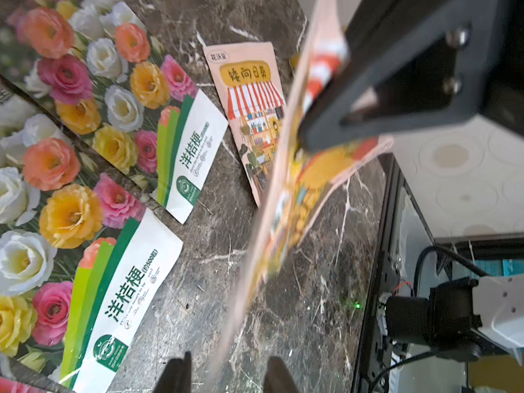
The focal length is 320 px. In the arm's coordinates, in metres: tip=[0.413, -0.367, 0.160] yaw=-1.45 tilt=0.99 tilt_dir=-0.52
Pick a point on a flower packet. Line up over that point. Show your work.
Flower packet: pixel (75, 49)
Going straight down, the gripper lands at: (72, 327)
Offset right in the picture ≈ -0.020 m
Offset up in the picture ≈ 0.172 m
Picture right, in the arm's axes = (cos(yaw), sin(yaw)) = (cos(-1.45), sin(-1.45)) = (0.121, -0.993)
Picture up, in the arm's axes = (-sin(yaw), cos(yaw)) = (0.993, 0.121)
Move = offset right × picture right + offset up × picture up = -0.020 × (0.121, -0.993) + 0.172 × (0.993, 0.121) = (0.168, 0.041) m
New position = tip + move = (0.413, -0.367) + (0.168, 0.041) = (0.581, -0.326) m
Distance to move = √(0.168² + 0.041²) = 0.173 m
Lined up to begin with (within 0.02 m)? 0.173 ≥ 0.02, so no
